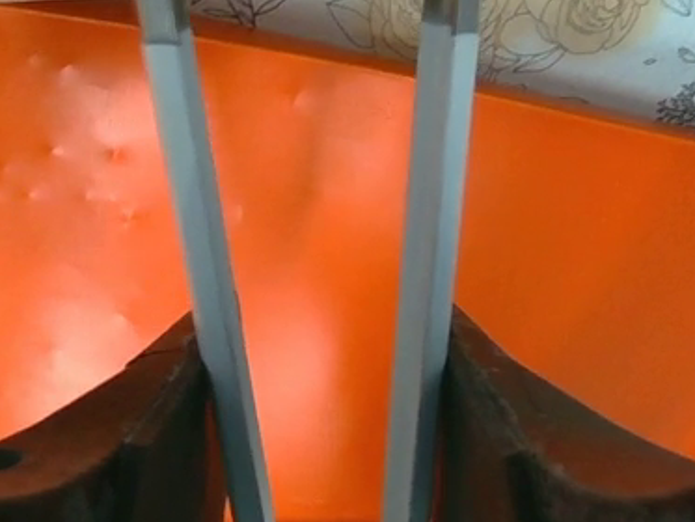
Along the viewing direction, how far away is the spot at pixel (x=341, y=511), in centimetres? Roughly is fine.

31 cm

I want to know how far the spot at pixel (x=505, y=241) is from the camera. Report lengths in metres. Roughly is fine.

0.24 m

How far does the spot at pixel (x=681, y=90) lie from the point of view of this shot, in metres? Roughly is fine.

0.22 m

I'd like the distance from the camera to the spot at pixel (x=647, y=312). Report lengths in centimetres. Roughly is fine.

28 cm

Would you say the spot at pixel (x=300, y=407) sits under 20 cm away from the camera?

no

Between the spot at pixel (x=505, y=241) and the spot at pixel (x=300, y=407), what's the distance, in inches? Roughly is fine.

3 in

